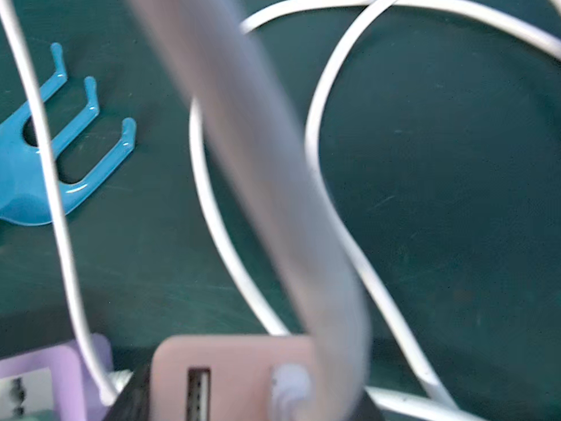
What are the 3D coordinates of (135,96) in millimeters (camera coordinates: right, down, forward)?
(-90, -66, 224)

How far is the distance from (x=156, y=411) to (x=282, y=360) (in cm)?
2.8

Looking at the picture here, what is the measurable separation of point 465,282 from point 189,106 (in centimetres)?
17.3

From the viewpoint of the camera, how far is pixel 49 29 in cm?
23.1

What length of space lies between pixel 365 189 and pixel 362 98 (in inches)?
1.96

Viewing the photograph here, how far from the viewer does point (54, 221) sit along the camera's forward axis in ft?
0.686

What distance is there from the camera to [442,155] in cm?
21.9

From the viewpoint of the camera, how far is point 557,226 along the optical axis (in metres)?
0.213

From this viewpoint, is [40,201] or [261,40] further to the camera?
[261,40]

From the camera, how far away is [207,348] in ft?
0.281

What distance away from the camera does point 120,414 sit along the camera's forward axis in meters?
0.082

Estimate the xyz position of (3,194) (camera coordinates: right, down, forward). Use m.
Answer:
(-0.158, -0.008, 0.202)

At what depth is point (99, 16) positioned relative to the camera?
0.764ft

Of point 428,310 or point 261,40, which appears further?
point 261,40

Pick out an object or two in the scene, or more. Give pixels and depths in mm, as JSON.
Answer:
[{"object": "pink square charger block", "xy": [223, 370], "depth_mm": 84}]

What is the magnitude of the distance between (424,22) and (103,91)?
0.198 metres

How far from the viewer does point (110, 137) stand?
0.220 m
